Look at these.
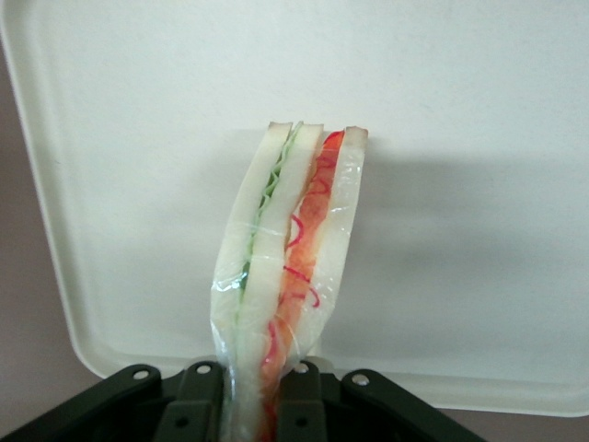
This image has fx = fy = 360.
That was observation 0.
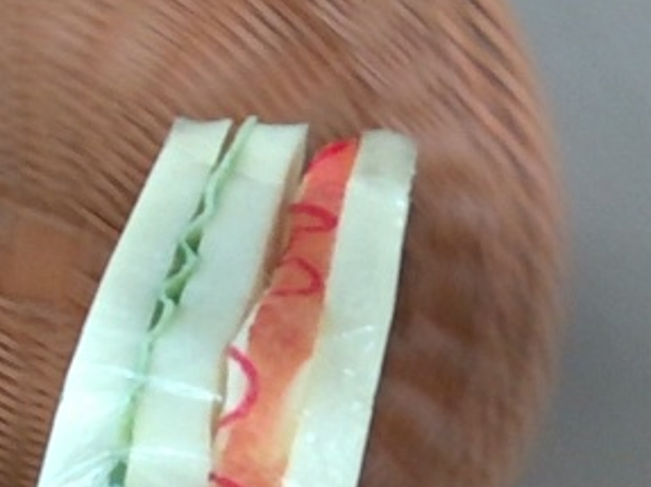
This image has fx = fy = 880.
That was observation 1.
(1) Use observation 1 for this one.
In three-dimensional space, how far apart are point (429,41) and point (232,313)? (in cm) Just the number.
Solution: 10.5
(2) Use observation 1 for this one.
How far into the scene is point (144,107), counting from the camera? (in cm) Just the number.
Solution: 26.8
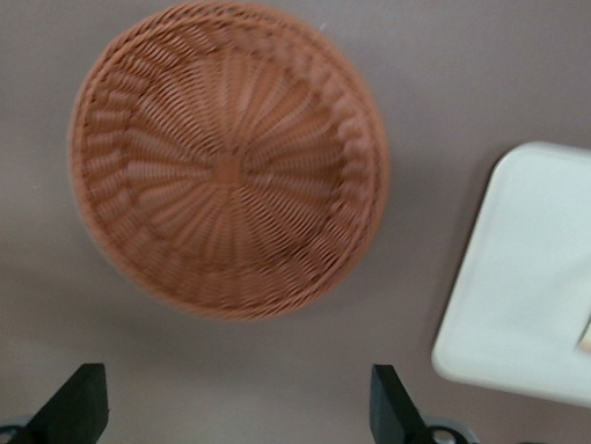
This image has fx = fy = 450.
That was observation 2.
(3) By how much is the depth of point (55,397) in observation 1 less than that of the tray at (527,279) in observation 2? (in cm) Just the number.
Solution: 18.9
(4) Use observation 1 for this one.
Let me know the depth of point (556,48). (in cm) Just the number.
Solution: 27.3
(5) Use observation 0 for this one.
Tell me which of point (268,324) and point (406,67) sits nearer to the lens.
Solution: point (268,324)
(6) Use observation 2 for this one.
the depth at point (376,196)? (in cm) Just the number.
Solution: 39.9
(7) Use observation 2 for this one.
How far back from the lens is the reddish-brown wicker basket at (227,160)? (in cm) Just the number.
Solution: 44.3
